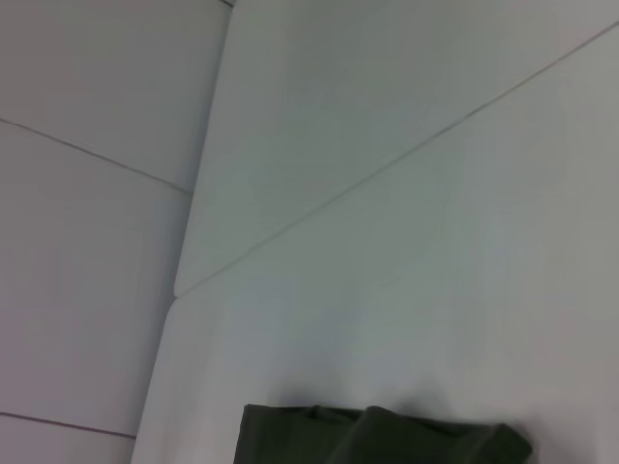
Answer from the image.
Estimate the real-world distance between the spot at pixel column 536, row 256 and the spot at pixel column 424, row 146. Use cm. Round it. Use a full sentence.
The segment joining the spot at pixel column 536, row 256 and the spot at pixel column 424, row 146 has a length of 15 cm.
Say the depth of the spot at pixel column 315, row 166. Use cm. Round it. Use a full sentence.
Along the camera's viewing axis, the spot at pixel column 315, row 166 is 60 cm out.
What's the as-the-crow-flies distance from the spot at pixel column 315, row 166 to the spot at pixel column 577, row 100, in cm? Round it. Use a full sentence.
A string stretched from the spot at pixel column 315, row 166 to the spot at pixel column 577, row 100 would measure 30 cm.
